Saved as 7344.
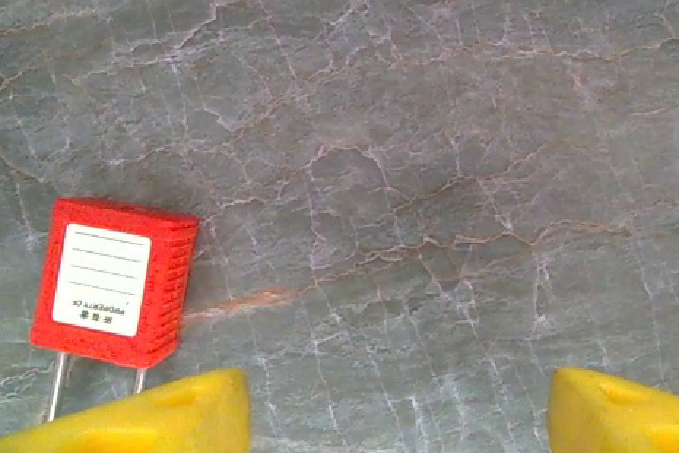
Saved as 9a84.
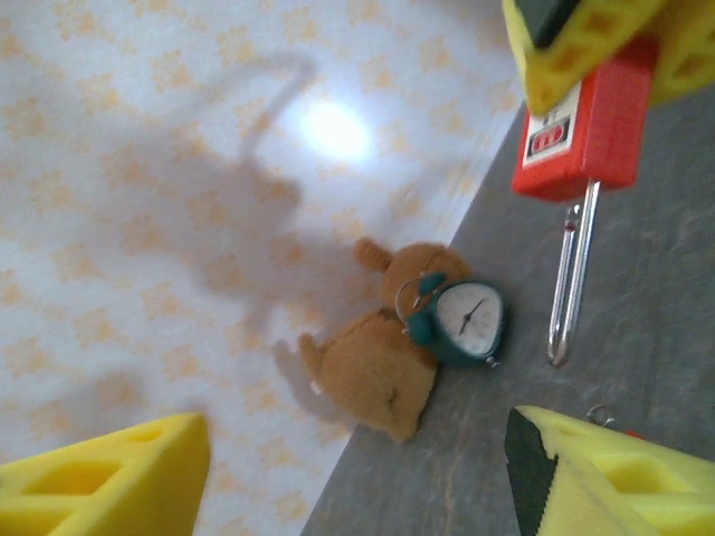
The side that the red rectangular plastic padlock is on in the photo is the right.
